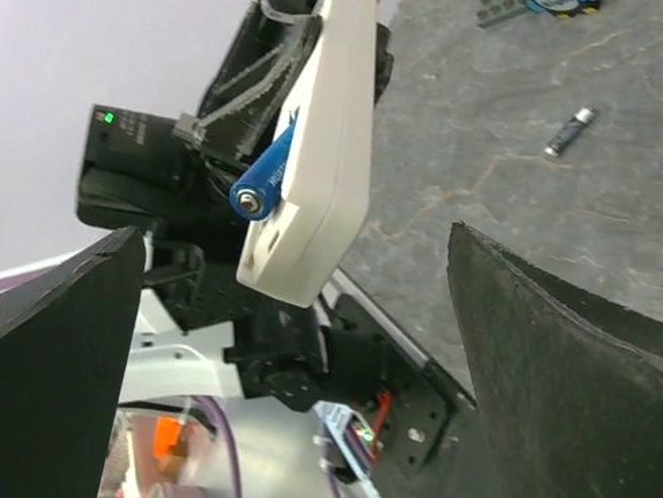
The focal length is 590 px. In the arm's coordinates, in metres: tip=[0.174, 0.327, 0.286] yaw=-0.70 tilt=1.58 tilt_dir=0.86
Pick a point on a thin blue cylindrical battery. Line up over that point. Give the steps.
Thin blue cylindrical battery: at (257, 191)
Going straight down, the gripper lands at: (294, 240)
Offset right in the image ≈ 0.012 m, ignoring height (the point only appears left of the landing spot because of the viewpoint)
Offset up in the image ≈ 0.002 m
Image right, in the arm's axes = (cos(yaw), sin(yaw)) = (cos(-0.70), sin(-0.70)) = (0.765, -0.644)
Image up, in the arm's axes = (-sin(yaw), cos(yaw)) = (0.644, 0.765)
Move = offset right × image right + offset up × image up = 0.012 × (0.765, -0.644) + 0.002 × (0.644, 0.765) = (0.010, -0.006) m
Target = tip + move = (0.174, 0.327) + (0.010, -0.006) = (0.184, 0.321) m
Distance to move = √(0.010² + (-0.006)²) = 0.012 m
Lined up already (within 0.02 m)? 0.012 < 0.02, so yes
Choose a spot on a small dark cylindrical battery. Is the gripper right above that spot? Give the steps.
Small dark cylindrical battery: at (585, 115)
Going straight down, the gripper lands at: (294, 240)
Offset right in the image ≈ -0.036 m, ignoring height (the point only appears right of the landing spot because of the viewpoint)
Offset up in the image ≈ 0.215 m
Image right, in the arm's axes = (cos(yaw), sin(yaw)) = (cos(-0.70), sin(-0.70)) = (0.765, -0.644)
Image up, in the arm's axes = (-sin(yaw), cos(yaw)) = (0.644, 0.765)
Move = offset right × image right + offset up × image up = -0.036 × (0.765, -0.644) + 0.215 × (0.644, 0.765) = (0.111, 0.188) m
Target = tip + move = (0.174, 0.327) + (0.111, 0.188) = (0.285, 0.515) m
Distance to move = √(0.111² + 0.188²) = 0.218 m
Lined up (within 0.02 m)? 0.218 ≥ 0.02, so no
